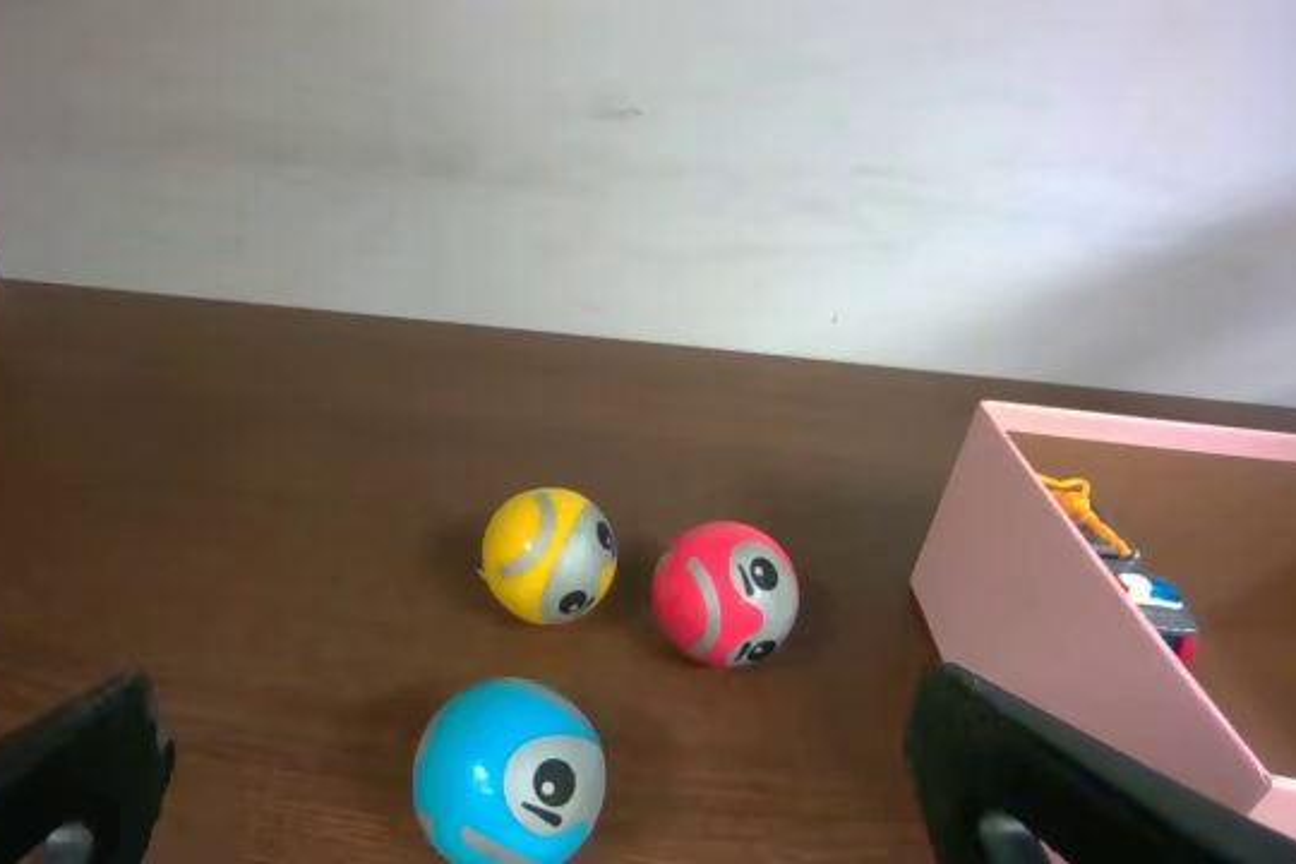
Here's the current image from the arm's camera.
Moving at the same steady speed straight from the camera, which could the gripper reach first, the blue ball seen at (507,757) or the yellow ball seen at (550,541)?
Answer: the blue ball
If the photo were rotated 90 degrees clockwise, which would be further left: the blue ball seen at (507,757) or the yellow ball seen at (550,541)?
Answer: the blue ball
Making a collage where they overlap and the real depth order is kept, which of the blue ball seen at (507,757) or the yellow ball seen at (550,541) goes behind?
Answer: the yellow ball
